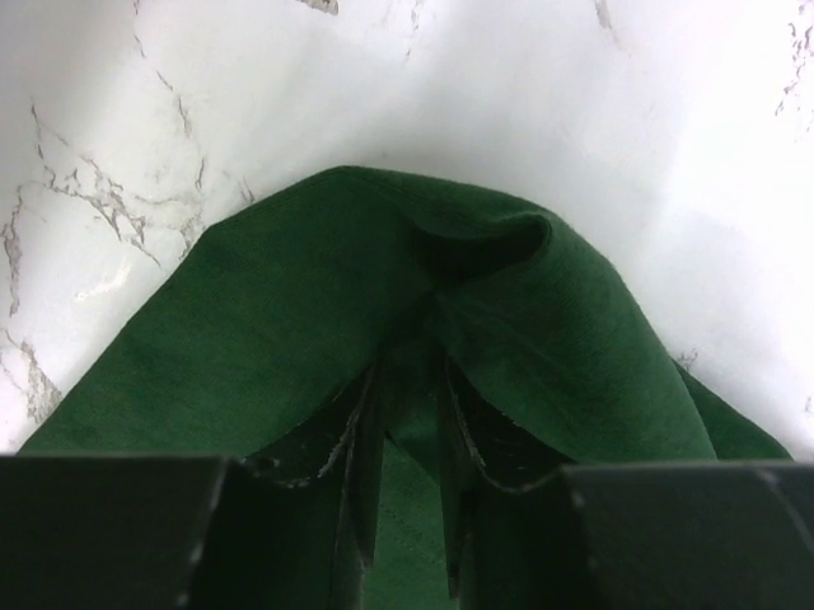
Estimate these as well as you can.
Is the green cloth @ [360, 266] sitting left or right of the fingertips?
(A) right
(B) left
B

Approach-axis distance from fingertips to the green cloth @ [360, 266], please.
0.018 metres

